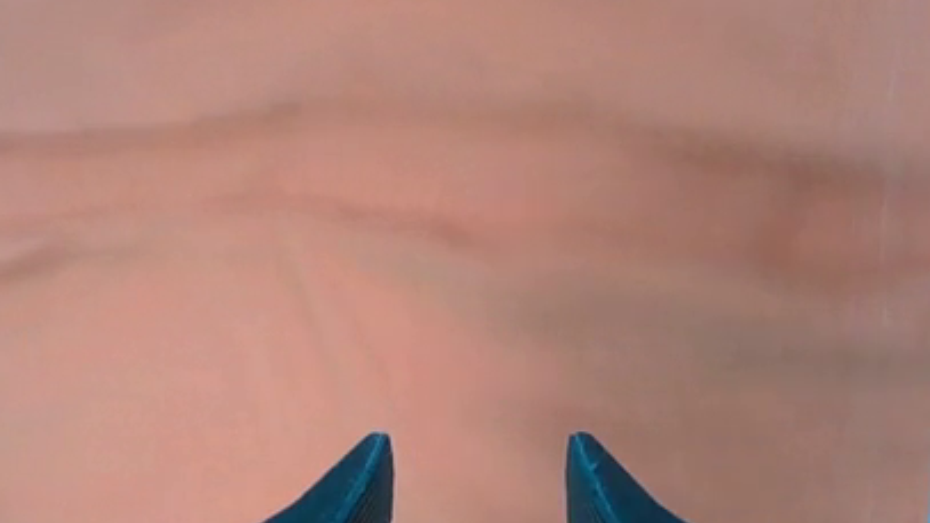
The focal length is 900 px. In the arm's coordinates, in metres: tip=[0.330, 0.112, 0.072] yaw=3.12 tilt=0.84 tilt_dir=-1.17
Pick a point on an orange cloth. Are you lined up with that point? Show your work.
Orange cloth: at (227, 126)
Where the gripper would land if lowered vertically: (595, 390)
Offset right in the picture ~ -0.101 m
Offset up in the picture ~ 0.064 m
Picture right, in the arm's axes = (cos(yaw), sin(yaw)) = (cos(3.12), sin(3.12)) = (-1.000, 0.022)
Picture up, in the arm's axes = (-sin(yaw), cos(yaw)) = (-0.022, -1.000)
Move = offset right * picture right + offset up * picture up = -0.101 * (-1.000, 0.022) + 0.064 * (-0.022, -1.000) = (0.100, -0.066) m
New position = tip + move = (0.330, 0.112) + (0.100, -0.066) = (0.430, 0.046) m
Length of the move = sqrt(0.100**2 + (-0.066)**2) = 0.120 m
Lined up (within 0.02 m)? 0.120 >= 0.02, so no
